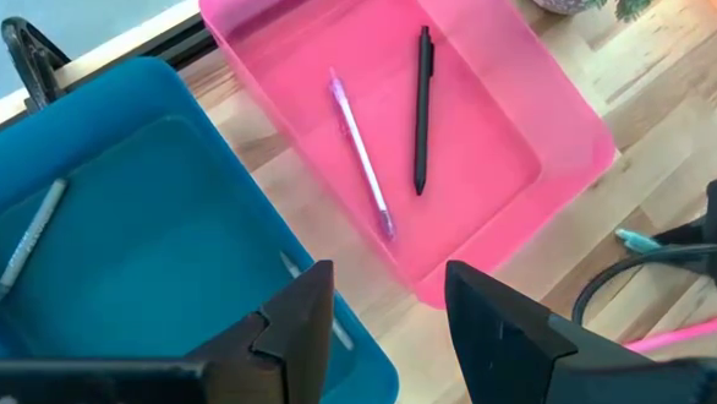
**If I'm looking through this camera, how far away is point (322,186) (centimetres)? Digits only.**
31.1

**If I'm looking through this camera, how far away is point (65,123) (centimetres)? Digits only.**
24.9

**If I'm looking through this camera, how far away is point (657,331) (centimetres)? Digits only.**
34.4

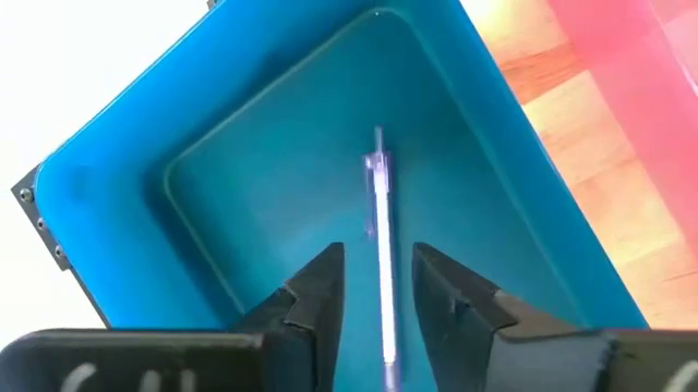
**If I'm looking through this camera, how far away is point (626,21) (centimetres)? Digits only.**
14.6

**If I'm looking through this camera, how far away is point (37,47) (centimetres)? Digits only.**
22.1

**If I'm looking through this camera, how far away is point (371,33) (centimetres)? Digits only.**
17.1

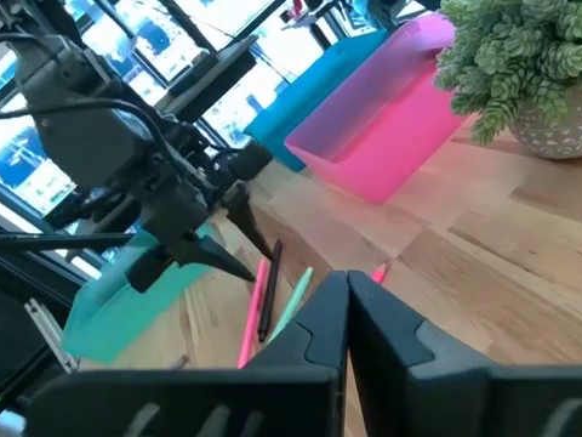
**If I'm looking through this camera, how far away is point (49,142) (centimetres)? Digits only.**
29.2

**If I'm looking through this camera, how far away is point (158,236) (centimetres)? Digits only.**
36.4

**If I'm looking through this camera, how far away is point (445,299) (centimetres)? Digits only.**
27.5

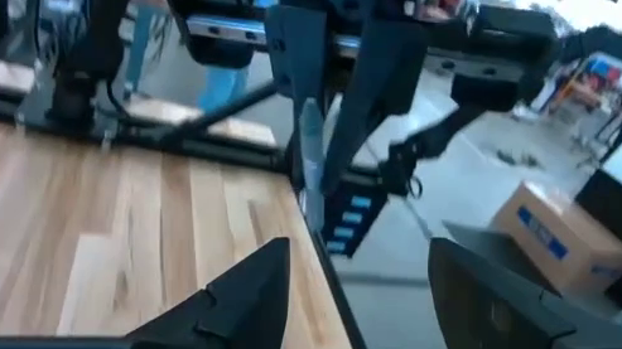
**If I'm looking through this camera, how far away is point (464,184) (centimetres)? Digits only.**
364.6

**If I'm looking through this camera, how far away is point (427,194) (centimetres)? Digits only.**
315.1

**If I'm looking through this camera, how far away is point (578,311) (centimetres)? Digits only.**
6.5

